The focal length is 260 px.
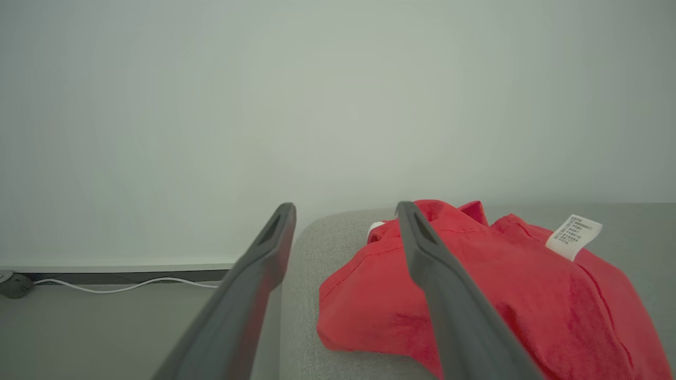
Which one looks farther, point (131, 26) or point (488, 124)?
point (488, 124)

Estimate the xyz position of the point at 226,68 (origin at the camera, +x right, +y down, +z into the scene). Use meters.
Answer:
(-0.162, -0.174, 0.379)

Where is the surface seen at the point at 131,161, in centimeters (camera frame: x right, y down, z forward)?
(-35.8, -4.6, 44.6)

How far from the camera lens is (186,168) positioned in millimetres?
456

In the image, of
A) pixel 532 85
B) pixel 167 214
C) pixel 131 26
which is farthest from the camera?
pixel 167 214

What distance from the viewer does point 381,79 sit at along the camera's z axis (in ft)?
1.318

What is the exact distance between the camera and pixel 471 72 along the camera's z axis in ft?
1.326

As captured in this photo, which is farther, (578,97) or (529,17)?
(578,97)

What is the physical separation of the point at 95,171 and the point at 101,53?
20.5cm

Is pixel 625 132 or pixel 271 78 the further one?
pixel 625 132

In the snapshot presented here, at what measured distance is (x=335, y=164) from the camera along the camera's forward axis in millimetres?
487

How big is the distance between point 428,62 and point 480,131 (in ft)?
0.520

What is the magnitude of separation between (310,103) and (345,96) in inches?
2.20

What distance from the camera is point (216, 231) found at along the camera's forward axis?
0.549m

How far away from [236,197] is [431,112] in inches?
15.12

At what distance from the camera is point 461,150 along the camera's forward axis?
47.4 cm

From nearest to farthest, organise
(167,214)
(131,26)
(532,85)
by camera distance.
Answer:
(131,26) → (532,85) → (167,214)

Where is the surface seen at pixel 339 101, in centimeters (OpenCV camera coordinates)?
(0.3, -13.8, 41.5)

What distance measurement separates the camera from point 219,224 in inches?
21.11

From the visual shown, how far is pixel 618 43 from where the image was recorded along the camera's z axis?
396 millimetres

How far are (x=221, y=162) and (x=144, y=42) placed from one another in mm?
202

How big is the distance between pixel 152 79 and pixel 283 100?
196 millimetres

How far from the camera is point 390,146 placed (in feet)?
1.538
